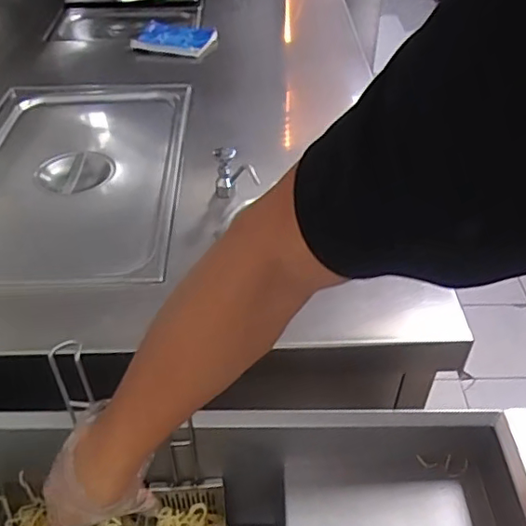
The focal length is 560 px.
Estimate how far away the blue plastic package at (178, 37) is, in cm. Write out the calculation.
Edge pixels: (135, 35), (216, 43)
Real size ~ 17.1 cm
Size in pixels = sqrt((216 - 135)**2 + (43 - 35)**2) = 81 px
Depth = focal length * real size / size in pixels = 560 * 17.1 / 81 = 118.2 cm
